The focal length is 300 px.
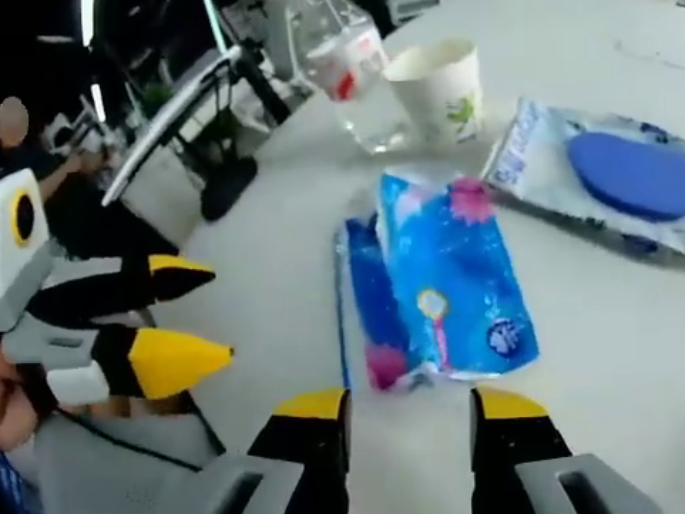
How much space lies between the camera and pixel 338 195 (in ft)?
0.866

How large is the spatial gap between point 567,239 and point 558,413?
10.0 centimetres

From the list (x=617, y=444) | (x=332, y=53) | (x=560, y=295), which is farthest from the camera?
(x=332, y=53)

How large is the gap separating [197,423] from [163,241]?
160.3cm

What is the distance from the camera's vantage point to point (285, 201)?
0.303 m

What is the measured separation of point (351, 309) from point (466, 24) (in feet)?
1.776

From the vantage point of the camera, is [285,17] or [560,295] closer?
[560,295]

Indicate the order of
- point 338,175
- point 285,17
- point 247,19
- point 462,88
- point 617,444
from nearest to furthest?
point 617,444
point 462,88
point 338,175
point 285,17
point 247,19

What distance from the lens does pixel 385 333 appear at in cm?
15.5

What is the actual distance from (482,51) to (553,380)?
403mm

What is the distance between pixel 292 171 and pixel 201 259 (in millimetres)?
151

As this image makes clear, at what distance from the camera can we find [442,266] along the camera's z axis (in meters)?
0.160

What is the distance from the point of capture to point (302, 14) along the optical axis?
0.178 meters

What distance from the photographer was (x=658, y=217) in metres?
0.102

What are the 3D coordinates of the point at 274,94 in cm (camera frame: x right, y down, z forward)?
(-14.6, -31.2, 52.0)

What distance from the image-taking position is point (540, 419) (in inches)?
2.57

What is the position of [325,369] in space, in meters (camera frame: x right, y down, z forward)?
(-0.013, 0.070, 0.179)

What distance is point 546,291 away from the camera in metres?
0.134

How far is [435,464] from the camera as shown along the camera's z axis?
0.118 meters

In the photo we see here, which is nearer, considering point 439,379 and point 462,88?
point 439,379

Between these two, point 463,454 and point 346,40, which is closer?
point 463,454

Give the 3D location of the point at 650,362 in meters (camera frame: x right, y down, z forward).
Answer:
(0.146, 0.054, 0.081)

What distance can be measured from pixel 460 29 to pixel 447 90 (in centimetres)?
39.1
